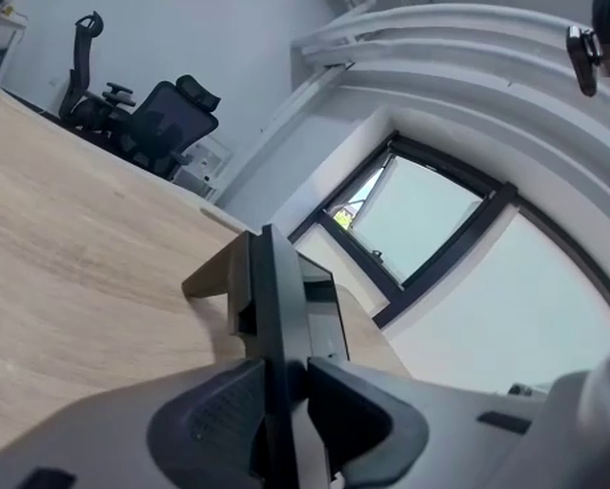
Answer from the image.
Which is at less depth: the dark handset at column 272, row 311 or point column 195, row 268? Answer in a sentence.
I'd say the dark handset at column 272, row 311.
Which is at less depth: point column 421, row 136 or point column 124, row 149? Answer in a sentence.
I'd say point column 124, row 149.
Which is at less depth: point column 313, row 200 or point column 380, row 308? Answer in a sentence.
I'd say point column 380, row 308.
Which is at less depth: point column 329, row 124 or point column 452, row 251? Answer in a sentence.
I'd say point column 452, row 251.
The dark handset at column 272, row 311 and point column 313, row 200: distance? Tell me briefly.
Just about 141 centimeters.
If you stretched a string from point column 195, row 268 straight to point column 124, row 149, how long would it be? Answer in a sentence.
It comes to 137 centimeters.
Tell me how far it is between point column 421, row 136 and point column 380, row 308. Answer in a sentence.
They're about 116 centimeters apart.
